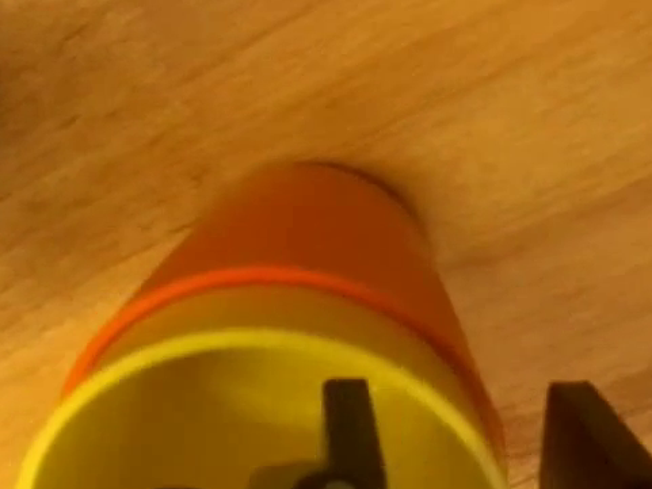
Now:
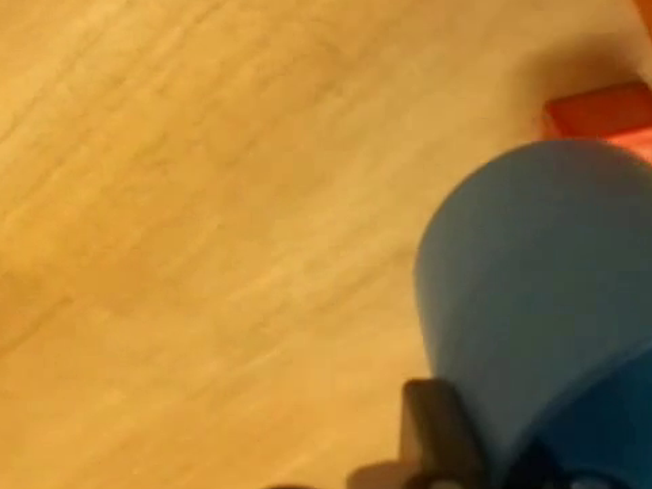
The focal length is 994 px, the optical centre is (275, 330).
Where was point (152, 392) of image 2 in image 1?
out of view
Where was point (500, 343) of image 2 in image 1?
moved
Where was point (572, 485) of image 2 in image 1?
on the gripper
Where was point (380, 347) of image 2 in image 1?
out of view
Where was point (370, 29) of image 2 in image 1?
out of view
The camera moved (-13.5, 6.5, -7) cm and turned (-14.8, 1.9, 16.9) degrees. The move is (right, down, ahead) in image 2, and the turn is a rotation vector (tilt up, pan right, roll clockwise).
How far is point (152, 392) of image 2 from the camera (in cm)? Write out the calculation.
Same point in image 1: out of view, so can't triangulate
Depth by eye ≈ 44.1 cm
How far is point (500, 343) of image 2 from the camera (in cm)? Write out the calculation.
Same point in image 1: it moved, so can't triangulate
Depth by eye ≈ 15.7 cm
